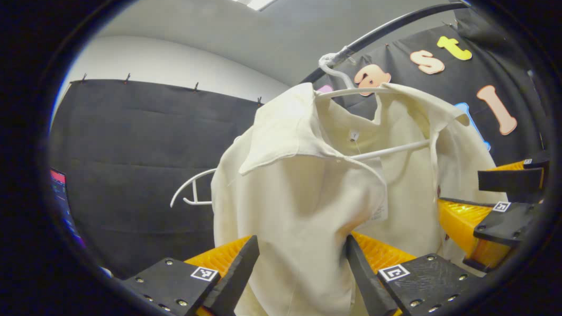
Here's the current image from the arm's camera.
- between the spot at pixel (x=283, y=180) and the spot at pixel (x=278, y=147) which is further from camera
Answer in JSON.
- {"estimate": "spot at pixel (x=283, y=180)"}
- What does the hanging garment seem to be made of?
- Woven fabric, perhaps cotton
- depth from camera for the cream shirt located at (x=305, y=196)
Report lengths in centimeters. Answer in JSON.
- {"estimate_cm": 14.8}
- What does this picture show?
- A wide-angle view of a pale collared garment on a white hanger, with yellow-orange and black gripper fingers near it and dark cloth with colourful letters behind.
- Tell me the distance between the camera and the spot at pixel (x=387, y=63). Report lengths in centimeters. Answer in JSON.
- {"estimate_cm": 74.7}
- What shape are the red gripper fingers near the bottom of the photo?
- They're yellow-orange and black, not red; they look wedge-shaped
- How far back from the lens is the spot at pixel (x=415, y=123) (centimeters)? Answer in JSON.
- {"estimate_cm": 16.7}
